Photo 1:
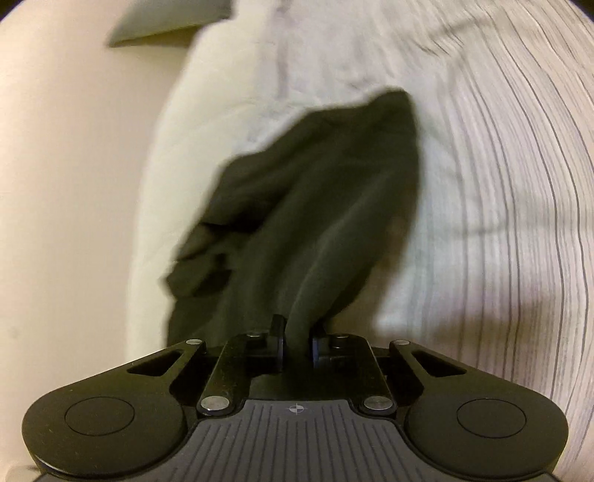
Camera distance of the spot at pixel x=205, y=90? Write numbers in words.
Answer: fifty-seven centimetres
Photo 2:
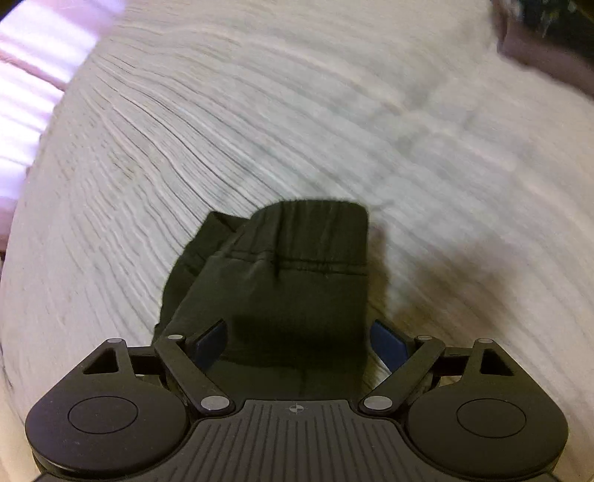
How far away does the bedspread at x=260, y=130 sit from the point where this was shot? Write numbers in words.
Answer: twenty-six centimetres
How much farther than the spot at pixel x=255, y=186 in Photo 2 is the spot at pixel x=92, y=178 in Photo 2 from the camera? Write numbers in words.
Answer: thirteen centimetres
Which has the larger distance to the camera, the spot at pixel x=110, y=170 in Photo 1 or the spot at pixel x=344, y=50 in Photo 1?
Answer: the spot at pixel x=110, y=170 in Photo 1
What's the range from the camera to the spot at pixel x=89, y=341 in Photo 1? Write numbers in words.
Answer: fifty-seven centimetres
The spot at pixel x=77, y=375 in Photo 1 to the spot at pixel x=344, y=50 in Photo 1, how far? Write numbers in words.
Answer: ninety-seven centimetres
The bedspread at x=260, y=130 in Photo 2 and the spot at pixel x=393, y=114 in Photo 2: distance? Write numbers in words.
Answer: thirteen centimetres
